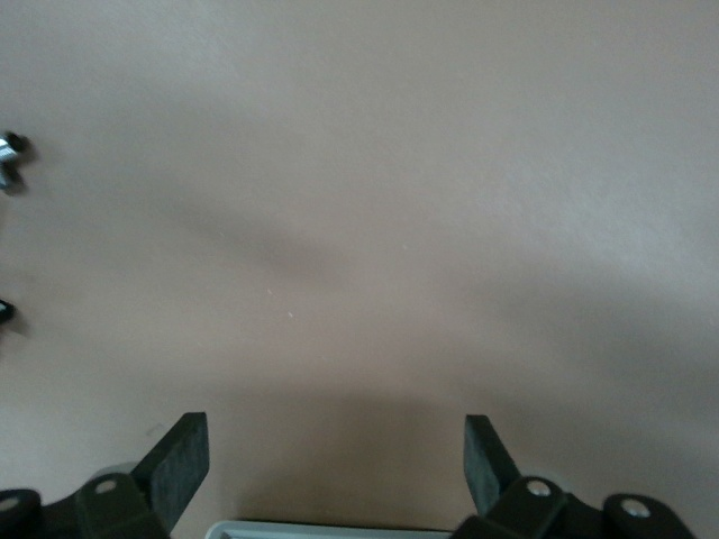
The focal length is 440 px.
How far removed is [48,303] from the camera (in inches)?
14.55

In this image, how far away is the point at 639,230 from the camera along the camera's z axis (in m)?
0.331

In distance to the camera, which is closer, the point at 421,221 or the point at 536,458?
the point at 421,221

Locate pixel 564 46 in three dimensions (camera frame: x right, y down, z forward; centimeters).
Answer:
(14.1, -15.9, 30.1)

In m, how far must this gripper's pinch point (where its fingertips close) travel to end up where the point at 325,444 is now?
0.247

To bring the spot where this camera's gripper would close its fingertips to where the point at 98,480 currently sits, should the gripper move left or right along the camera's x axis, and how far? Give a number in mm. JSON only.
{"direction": "left", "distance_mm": 54}

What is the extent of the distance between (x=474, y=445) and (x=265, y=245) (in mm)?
251

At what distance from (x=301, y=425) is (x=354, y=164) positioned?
0.757 ft

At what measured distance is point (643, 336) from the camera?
0.352 m

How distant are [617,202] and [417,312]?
0.173 metres

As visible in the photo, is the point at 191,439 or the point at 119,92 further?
the point at 119,92

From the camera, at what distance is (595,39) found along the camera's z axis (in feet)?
0.982

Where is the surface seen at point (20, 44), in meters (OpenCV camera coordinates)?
(-0.251, -0.169, 0.318)

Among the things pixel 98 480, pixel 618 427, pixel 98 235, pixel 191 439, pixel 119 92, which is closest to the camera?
pixel 98 480

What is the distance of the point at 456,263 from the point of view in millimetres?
344

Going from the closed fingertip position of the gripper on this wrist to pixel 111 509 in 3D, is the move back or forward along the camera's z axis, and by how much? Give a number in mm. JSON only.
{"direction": "back", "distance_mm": 68}

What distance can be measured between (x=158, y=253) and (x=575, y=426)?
0.383 metres

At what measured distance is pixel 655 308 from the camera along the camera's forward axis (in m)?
0.346

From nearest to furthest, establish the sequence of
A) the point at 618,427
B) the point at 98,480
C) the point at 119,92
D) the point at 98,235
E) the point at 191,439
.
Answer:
the point at 98,480, the point at 191,439, the point at 119,92, the point at 98,235, the point at 618,427

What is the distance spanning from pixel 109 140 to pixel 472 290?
0.306 m

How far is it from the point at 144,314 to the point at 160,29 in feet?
0.729

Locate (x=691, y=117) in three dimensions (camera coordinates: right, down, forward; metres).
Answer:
(0.235, -0.112, 0.309)

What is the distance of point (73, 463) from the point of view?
41.0 cm

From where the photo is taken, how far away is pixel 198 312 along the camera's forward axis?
365mm

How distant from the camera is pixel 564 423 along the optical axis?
37.7cm

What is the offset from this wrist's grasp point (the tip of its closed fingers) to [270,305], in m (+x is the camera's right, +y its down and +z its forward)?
(-0.066, -0.036, 0.196)
